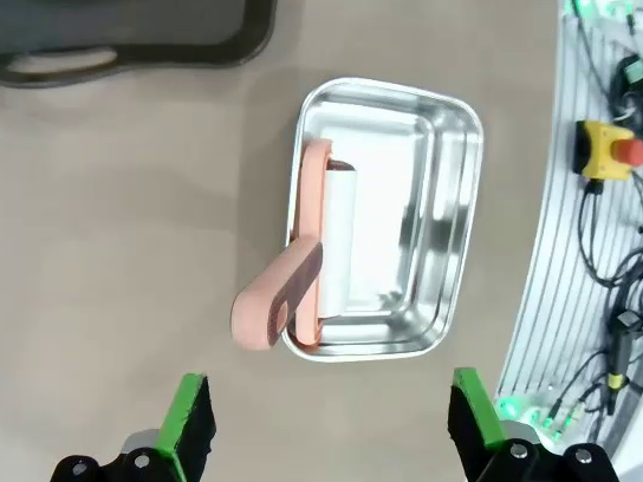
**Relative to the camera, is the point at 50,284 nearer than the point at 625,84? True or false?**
True.

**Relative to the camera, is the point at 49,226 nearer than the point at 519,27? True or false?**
True.

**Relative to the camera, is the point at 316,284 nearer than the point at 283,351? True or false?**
True.

